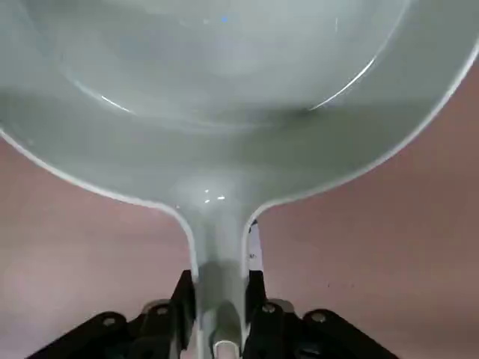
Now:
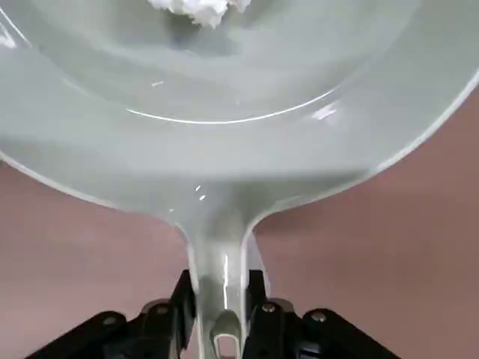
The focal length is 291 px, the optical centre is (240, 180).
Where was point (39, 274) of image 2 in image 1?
[109, 249]
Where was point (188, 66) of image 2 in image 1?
[253, 62]
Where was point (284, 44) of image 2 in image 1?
[349, 35]
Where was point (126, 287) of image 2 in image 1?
[187, 255]
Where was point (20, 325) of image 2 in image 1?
[96, 288]
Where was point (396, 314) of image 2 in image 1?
[422, 261]
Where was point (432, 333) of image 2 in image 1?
[451, 274]
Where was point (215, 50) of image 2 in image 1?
[280, 44]
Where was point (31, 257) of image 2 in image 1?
[102, 236]
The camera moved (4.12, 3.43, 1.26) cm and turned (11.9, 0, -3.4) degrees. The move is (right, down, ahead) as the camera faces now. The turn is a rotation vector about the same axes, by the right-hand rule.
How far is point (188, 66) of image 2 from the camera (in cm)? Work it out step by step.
In image 1: (253, 62)
Lens distortion: small
With the camera's turn undone = (253, 62) rotated by (-11.9, 0, 3.4) degrees = (257, 129)
Shift in x = 257 - 188 = 69 px
Pixels from centre = 257 - 240 = 17 px
Depth = (focal length * move right - pixels from centre * move ahead) / shift = (291 * 4.12 - 17 * 1.26) / 69 = (1198.92 - 21.42) / 69 = 1177.5 / 69 = 17.1 cm
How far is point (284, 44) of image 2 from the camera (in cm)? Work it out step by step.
In image 1: (349, 35)
Lens distortion: small
With the camera's turn undone = (349, 35) rotated by (-11.9, 0, 3.4) degrees = (347, 110)
Shift in y = 110 - 44 = 66 px
Pixels from centre = 110 - 180 = -70 px
Depth = (focal length * move down - pixels from centre * move ahead) / shift = (291 * 3.43 - (-70) * 1.26) / 66 = (998.13 - (-88.2)) / 66 = 1086.33 / 66 = 16.5 cm
